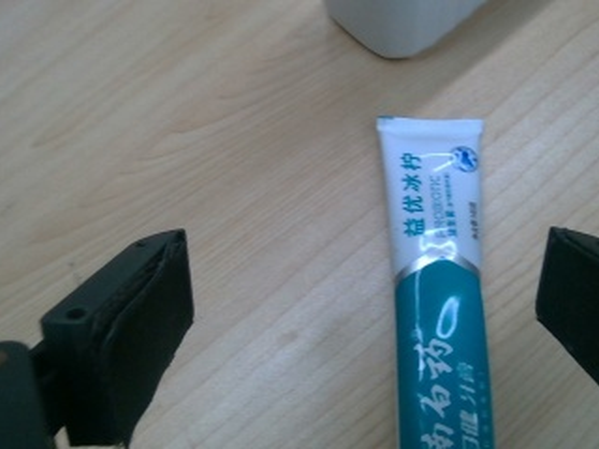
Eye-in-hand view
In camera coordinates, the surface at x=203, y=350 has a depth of 18.3 centimetres.
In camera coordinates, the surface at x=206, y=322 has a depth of 18.6 centimetres.
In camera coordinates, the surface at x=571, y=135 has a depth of 17.0 centimetres.
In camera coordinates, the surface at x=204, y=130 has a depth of 21.7 centimetres.
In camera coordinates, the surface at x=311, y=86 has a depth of 20.9 centimetres.
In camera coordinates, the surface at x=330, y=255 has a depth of 18.1 centimetres.
